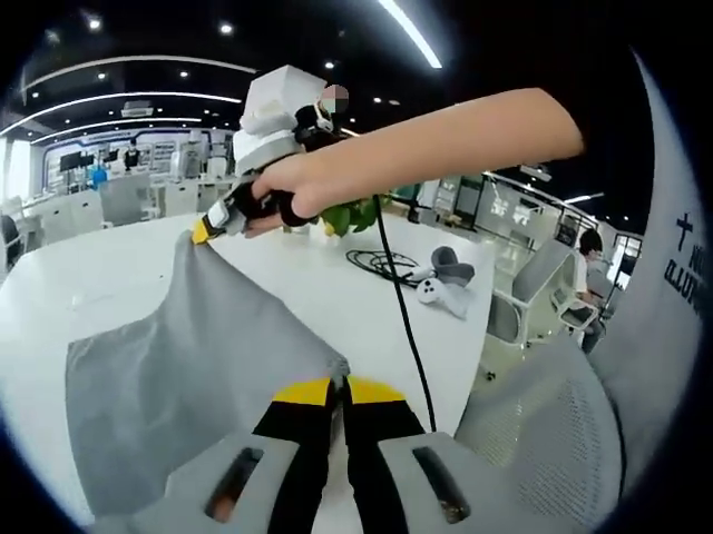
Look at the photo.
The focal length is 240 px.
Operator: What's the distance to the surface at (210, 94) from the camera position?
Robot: 339.7 centimetres.
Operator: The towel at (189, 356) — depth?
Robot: 22.7 centimetres.
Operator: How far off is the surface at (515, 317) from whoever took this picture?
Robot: 106.1 centimetres.
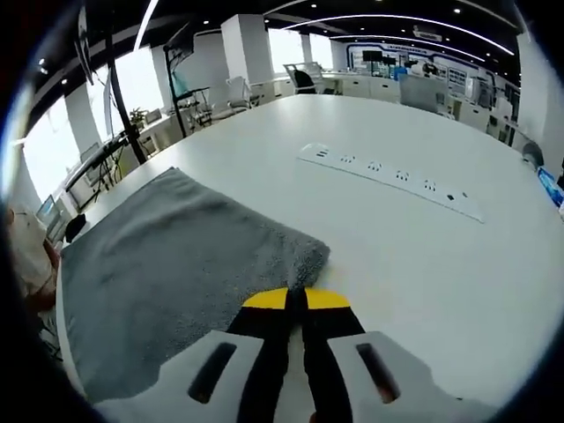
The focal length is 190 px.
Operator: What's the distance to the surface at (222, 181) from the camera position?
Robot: 26.1 centimetres.
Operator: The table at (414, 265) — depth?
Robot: 12.5 centimetres.
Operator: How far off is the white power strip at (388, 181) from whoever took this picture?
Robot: 21.2 centimetres.
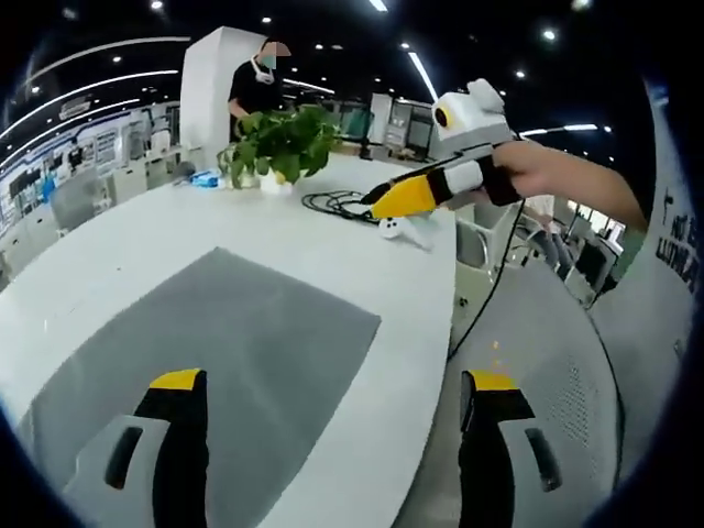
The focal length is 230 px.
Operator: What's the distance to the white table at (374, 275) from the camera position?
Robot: 40.8 centimetres.
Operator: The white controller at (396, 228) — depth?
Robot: 51.8 centimetres.
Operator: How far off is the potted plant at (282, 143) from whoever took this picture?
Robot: 56.7 centimetres.
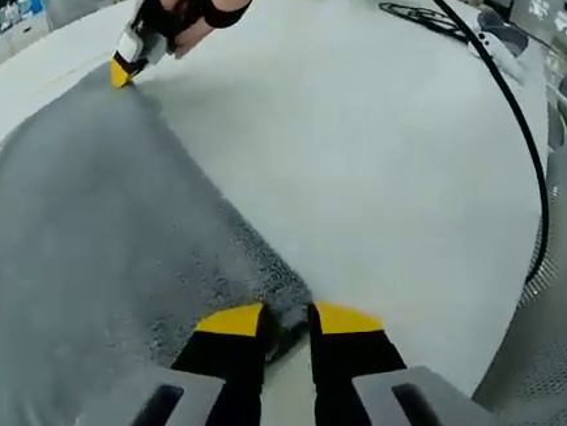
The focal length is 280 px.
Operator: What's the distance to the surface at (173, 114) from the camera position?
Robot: 21.6 centimetres.
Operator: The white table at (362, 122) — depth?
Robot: 21.6 centimetres.
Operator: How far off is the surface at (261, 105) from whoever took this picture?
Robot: 22.5 centimetres.
